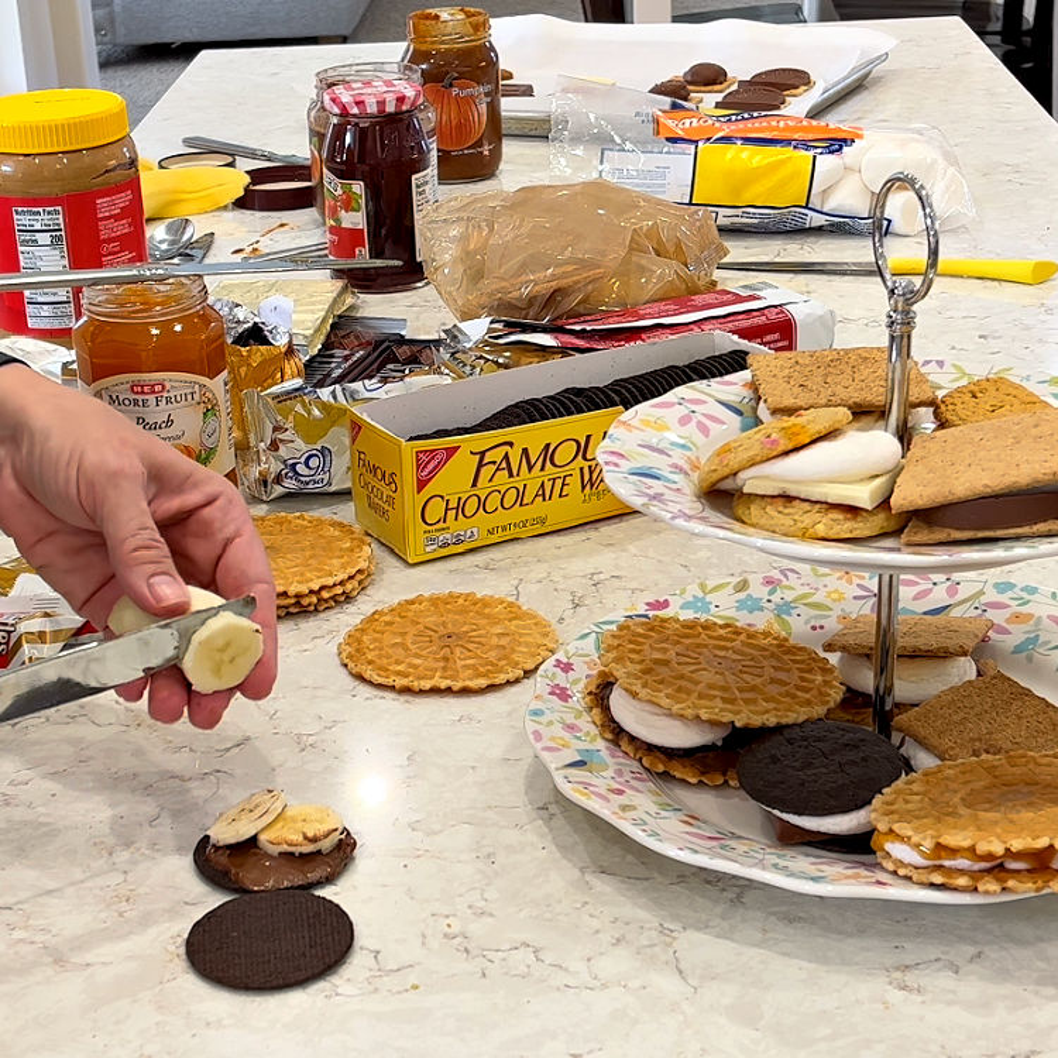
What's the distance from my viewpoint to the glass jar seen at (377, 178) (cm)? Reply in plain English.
About 160 centimeters.

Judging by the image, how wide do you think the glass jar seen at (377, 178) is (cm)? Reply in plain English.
I'd estimate 7 centimeters.

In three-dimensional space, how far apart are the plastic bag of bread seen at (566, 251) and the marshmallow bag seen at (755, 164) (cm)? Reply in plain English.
Around 29 centimeters, point to point.

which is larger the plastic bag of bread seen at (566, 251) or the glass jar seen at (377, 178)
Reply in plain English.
It'd be the plastic bag of bread.

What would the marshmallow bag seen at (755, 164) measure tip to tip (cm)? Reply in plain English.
I make the marshmallow bag seen at (755, 164) about 31 centimeters.

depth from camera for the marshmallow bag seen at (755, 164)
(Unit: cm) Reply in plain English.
Somewhere near 177 centimeters.

